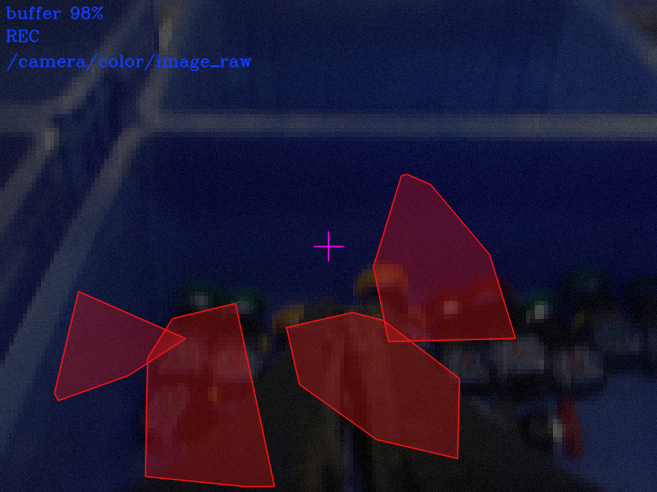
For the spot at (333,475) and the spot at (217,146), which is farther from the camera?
spot at (217,146)
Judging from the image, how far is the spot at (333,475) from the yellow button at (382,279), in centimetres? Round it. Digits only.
38
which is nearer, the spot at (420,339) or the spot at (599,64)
spot at (420,339)
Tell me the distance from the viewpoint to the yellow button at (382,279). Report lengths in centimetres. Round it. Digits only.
46
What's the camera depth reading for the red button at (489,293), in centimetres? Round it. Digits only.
46
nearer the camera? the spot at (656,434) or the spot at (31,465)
spot at (31,465)
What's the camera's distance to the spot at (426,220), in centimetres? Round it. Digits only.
48
